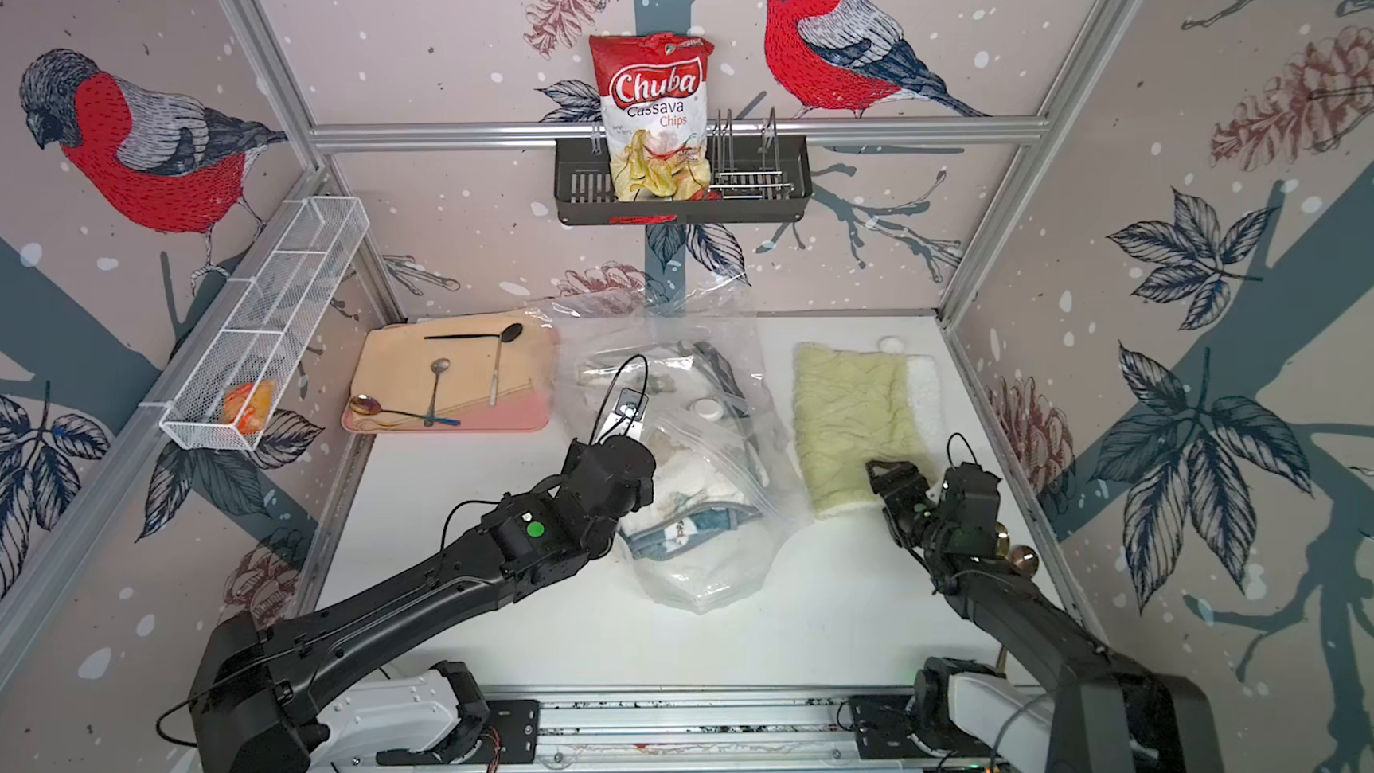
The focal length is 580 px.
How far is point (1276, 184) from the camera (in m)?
0.62
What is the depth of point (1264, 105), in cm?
63.0
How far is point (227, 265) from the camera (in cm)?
79.1
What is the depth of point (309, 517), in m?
0.97
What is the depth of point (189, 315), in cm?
73.4
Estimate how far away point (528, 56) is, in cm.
88.7
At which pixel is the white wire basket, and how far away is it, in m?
(267, 311), 0.815 m
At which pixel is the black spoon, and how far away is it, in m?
(513, 331), 1.194 m
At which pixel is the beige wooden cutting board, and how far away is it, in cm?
(431, 366), 115.0 cm
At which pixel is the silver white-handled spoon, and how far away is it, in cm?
(509, 334), 119.4 cm
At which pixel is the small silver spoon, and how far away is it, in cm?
(439, 365), 115.4 cm
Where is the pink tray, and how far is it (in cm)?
(499, 375), 113.0 cm
